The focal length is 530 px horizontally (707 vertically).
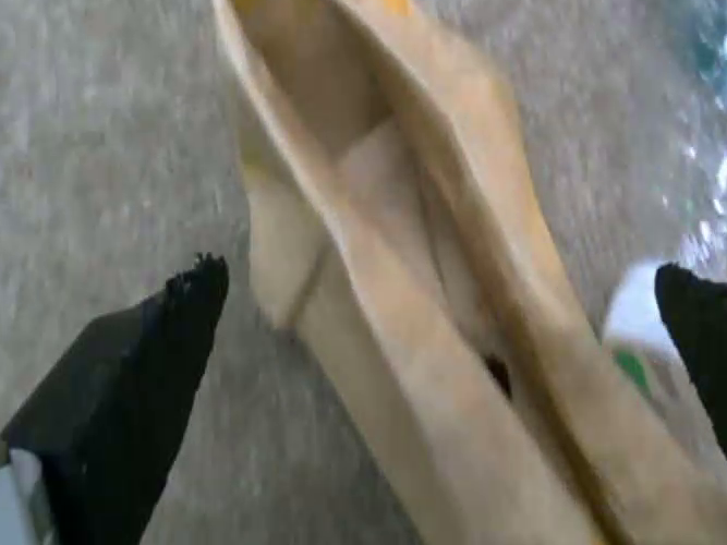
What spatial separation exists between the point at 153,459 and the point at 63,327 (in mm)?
61

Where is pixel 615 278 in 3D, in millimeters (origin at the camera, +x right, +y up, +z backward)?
(76, -1, -154)

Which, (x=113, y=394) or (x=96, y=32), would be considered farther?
(x=96, y=32)

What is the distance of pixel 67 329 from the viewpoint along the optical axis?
0.443 ft

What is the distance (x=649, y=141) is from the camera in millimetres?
163

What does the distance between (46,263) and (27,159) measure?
2.1cm

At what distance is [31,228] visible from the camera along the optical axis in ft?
0.453

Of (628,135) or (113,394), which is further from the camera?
(628,135)

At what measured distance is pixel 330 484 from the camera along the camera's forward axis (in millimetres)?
135

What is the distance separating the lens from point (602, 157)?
0.160 m

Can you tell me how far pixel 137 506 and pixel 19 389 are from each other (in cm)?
6.6

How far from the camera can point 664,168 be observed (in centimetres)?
16.1

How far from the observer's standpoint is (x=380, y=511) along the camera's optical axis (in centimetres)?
13.5

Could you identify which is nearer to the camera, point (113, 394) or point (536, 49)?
point (113, 394)

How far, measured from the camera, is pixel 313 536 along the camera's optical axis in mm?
133

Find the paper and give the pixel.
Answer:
[423,322]

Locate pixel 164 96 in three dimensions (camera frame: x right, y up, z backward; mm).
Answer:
(-54, 36, -148)
